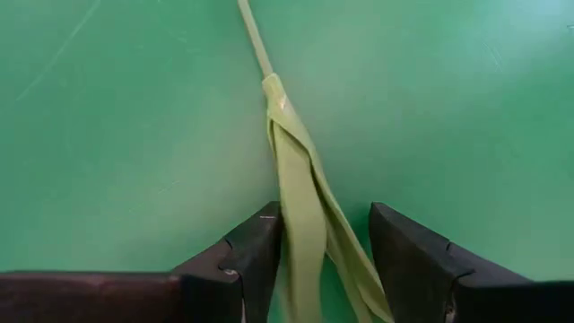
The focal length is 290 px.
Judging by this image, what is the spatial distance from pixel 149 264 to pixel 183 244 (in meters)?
0.014

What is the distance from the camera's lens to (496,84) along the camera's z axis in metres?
0.123

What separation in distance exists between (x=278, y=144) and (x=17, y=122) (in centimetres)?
10.5

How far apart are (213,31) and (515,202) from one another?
0.467 ft

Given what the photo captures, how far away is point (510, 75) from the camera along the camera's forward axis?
124mm

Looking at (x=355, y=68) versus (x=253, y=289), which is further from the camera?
(x=355, y=68)

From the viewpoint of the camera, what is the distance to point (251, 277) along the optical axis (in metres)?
0.068

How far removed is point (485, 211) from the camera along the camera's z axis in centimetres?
11.5

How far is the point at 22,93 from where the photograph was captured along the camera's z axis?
0.381ft

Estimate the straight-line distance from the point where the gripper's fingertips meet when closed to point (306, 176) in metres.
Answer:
0.017

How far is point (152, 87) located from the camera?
118 mm

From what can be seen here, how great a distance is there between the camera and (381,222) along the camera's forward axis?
0.086 metres

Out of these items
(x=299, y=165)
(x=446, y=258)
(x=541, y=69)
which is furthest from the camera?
(x=541, y=69)

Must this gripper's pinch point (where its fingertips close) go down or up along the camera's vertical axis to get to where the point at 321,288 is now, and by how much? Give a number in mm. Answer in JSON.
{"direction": "down", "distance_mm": 26}

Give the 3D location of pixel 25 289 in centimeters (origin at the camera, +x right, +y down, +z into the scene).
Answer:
(-3.2, 1.5, 3.5)

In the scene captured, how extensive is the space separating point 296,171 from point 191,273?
0.174ft

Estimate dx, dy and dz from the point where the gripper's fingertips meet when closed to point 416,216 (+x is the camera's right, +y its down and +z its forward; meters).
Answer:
(0.040, 0.001, 0.004)

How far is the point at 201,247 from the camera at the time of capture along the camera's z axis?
0.364ft

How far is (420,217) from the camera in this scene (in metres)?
0.114

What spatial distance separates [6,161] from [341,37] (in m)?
0.143

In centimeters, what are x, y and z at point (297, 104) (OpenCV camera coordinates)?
(0.3, -2.4, 11.8)

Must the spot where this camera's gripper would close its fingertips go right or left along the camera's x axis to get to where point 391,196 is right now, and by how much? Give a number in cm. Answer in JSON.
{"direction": "right", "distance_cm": 3.0}

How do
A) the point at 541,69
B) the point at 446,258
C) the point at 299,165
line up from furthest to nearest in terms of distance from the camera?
the point at 541,69, the point at 299,165, the point at 446,258

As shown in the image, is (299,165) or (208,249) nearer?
(208,249)

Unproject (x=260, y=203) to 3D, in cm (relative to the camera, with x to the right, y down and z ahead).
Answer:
(-1.1, 1.5, 11.3)

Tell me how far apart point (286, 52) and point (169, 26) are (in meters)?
0.051

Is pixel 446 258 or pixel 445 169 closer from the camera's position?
pixel 446 258
